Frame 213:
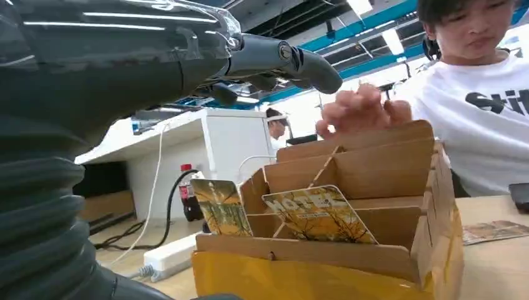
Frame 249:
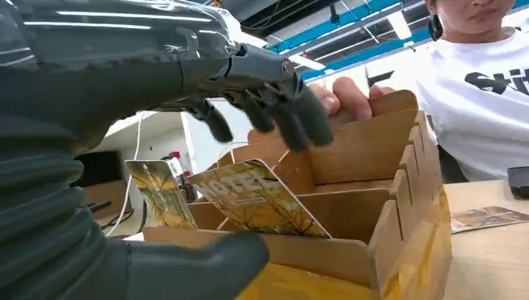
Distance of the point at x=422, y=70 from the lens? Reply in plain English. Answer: The depth is 643mm.
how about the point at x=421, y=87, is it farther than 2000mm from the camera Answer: no
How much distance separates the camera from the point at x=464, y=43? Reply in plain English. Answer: Looks like 633mm.
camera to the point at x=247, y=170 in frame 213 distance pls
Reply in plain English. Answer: It's 598mm away.
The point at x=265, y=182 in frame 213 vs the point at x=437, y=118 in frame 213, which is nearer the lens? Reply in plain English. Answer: The point at x=265, y=182 in frame 213, it seems.
